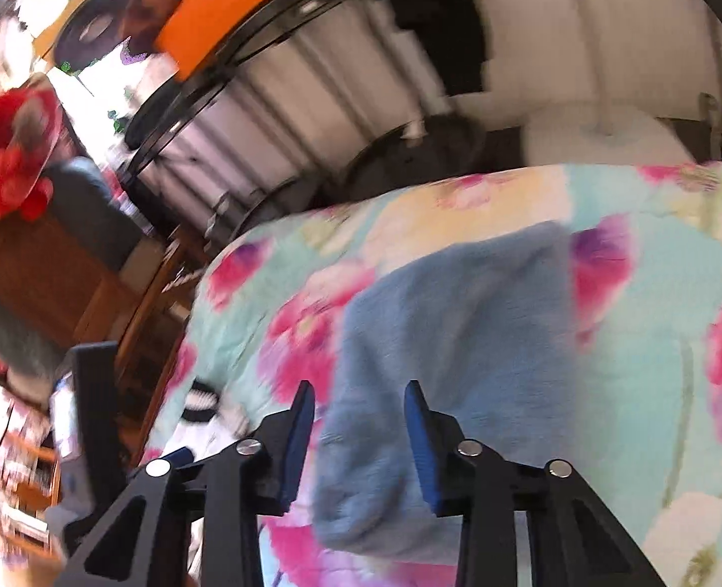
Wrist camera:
Is pixel [492, 476] farther from the camera than pixel [499, 133], or is it the other way around? Answer: I think pixel [499, 133].
Guess how far pixel [152, 441] is from the lens. (in inches) Answer: Around 16.5 in.
I want to know how far pixel [510, 158] is from the camera. (in inches) Answer: About 20.3 in.
Is pixel [453, 149] more distant from the camera than 10 in? Answer: Yes.
What's the camera depth reading for pixel [531, 90]? (in inches) Answer: Close to 20.7 in.
Depth reading at pixel [277, 115]? (in inches) Answer: The depth is 31.6 in.
